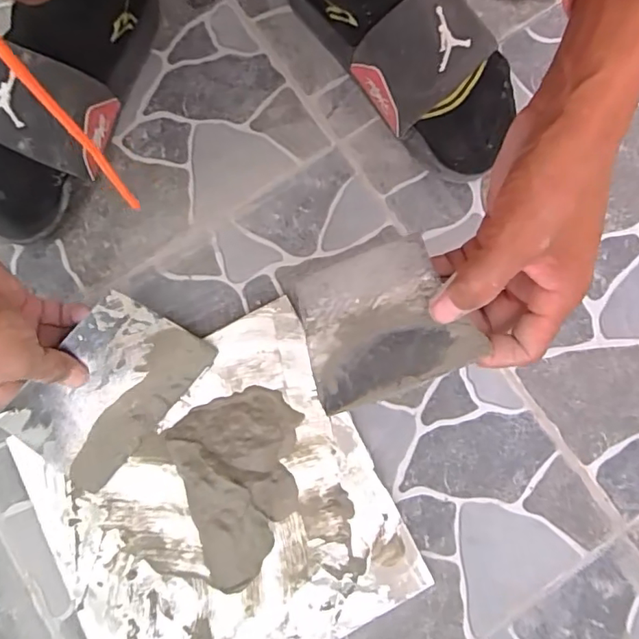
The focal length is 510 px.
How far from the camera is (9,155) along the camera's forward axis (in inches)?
16.66

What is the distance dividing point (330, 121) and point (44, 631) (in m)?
0.474

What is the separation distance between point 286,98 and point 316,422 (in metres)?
0.293

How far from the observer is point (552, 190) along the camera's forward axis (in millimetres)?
230

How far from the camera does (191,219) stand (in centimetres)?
45.7

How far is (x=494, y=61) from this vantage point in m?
0.426

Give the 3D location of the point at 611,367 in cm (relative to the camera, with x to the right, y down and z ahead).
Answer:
(24.0, 4.0, 41.3)

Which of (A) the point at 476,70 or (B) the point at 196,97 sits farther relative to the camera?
(B) the point at 196,97

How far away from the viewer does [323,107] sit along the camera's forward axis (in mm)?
477

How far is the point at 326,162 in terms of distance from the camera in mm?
465

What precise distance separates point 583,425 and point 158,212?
1.314 ft

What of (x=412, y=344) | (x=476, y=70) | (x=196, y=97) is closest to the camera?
(x=412, y=344)

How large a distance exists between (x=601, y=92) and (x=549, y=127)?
0.025m

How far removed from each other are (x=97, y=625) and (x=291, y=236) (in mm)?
336

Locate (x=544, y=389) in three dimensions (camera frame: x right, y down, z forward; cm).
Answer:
(18.4, 5.7, 41.3)

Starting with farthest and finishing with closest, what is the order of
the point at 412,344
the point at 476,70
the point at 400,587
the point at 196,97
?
the point at 196,97 → the point at 476,70 → the point at 400,587 → the point at 412,344

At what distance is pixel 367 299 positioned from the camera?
291mm

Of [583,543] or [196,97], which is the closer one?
[583,543]

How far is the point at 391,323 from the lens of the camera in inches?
11.12

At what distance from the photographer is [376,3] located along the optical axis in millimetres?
399

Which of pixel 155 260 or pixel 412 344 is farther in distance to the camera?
pixel 155 260

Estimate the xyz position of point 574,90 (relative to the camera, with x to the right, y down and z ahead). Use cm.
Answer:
(11.8, -10.5, 23.6)

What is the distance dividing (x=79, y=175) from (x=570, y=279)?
0.389 metres
